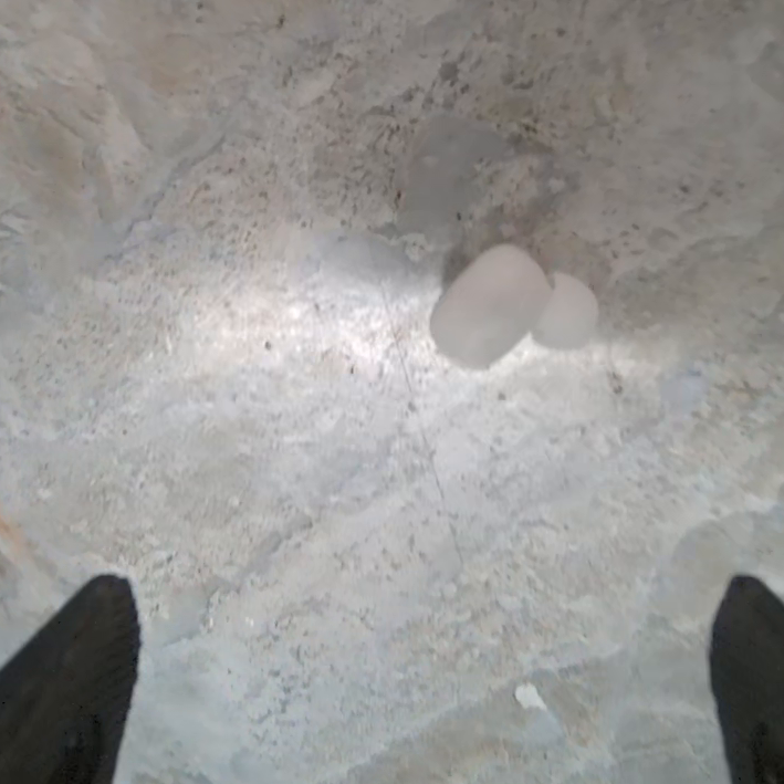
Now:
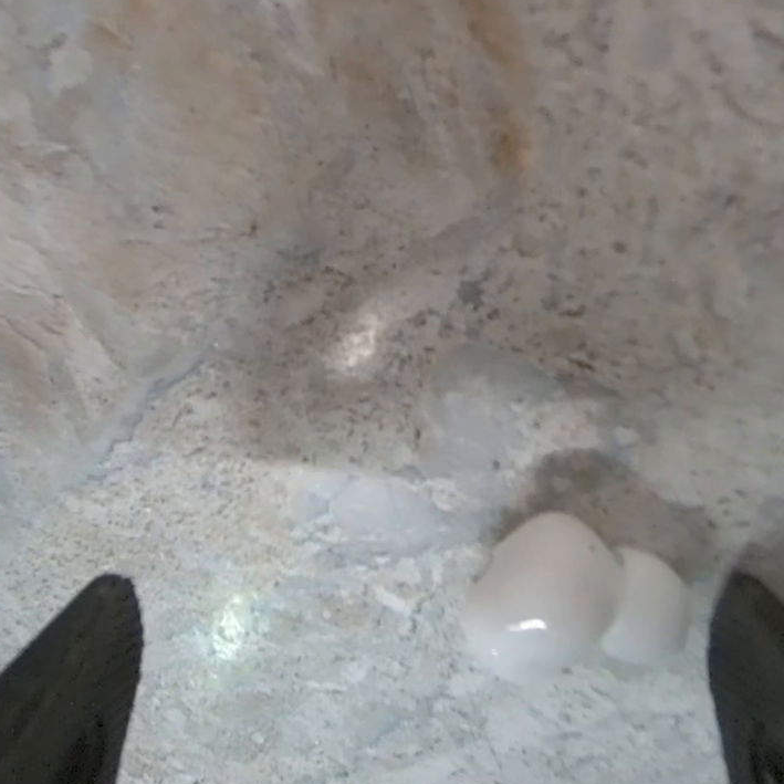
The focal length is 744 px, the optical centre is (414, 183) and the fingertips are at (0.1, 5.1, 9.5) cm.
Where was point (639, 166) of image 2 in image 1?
out of view
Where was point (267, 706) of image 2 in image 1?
[245, 467]
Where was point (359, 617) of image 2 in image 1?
[336, 368]
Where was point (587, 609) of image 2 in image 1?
[524, 334]
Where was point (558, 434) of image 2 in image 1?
[507, 187]
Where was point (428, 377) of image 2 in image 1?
[411, 145]
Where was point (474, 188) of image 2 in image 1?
out of view
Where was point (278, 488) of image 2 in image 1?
[277, 253]
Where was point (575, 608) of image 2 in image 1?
[515, 334]
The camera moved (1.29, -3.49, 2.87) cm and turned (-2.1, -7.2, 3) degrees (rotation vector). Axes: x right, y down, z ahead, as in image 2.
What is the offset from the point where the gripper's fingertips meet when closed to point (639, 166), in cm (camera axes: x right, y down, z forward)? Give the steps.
Same point in image 1: out of view, so can't triangulate
Depth ~ 8.1 cm
Right of the camera = (x - centre x) * depth / focal length = (639 - 414) * 8.1 / 744 = 2.4 cm
Down from the camera = (y - centre y) * depth / focal length = (166 - 183) * 8.1 / 744 = -0.2 cm
Offset = (right, down, depth) - fingertips = (2.4, -0.2, 8.1) - (0.1, 5.1, 9.5) = (2.3, -5.3, -1.4) cm
Between the fingers? no
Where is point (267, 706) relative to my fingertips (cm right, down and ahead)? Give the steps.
Same point in image 1: (245, 467)
Lens distortion: small
Without the rotation = (245, 467) rotated by (2.1, 7.2, -3) degrees = (356, 437)
Parallax in y = 437 - 706 = -269 px
Pixels from centre = 437 - 183 = 254 px
Depth = (focal length * move down - pixels from centre * move ahead) / parallax = (744 * (-3.49) - 254 * 2.87) / (-269) = (-2596.56 - 728.98) / (-269) = -3325.54 / (-269) = 12.4 cm
Right of the camera ~ -2.4 cm
Down from the camera ~ 8.1 cm
Offset = (right, down, depth) - fingertips = (-2.4, 8.1, 12.4) - (0.1, 5.1, 9.5) = (-2.5, 3.0, 2.9) cm
Between the fingers? no
